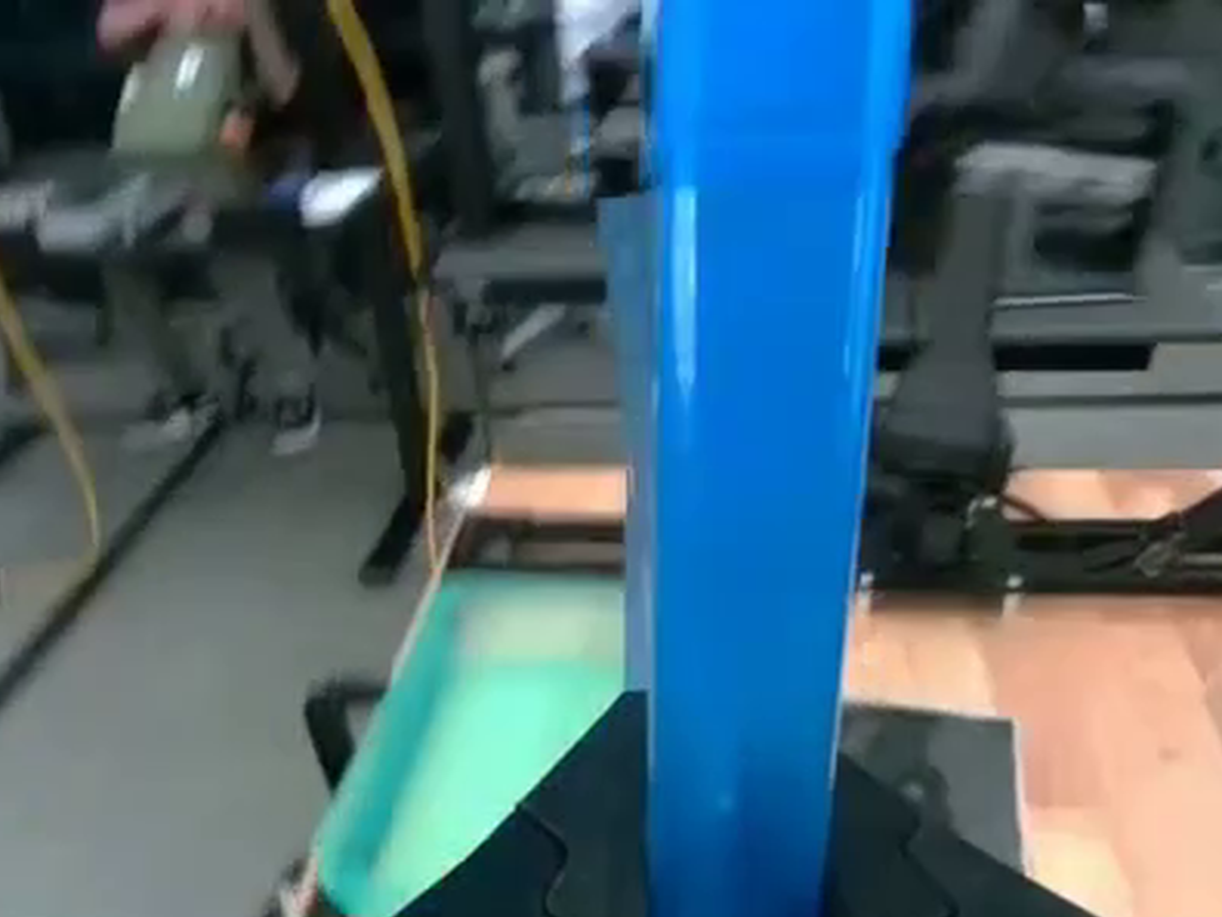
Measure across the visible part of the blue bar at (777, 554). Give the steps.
Real span ≈ 1.2 cm
Edges: (651, 548), (851, 559)
Span in pixels = sqrt((851 - 651)^2 + (559 - 548)^2) = 200 px
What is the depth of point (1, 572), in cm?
239.4
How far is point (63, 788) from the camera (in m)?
1.812
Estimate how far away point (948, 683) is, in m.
0.686
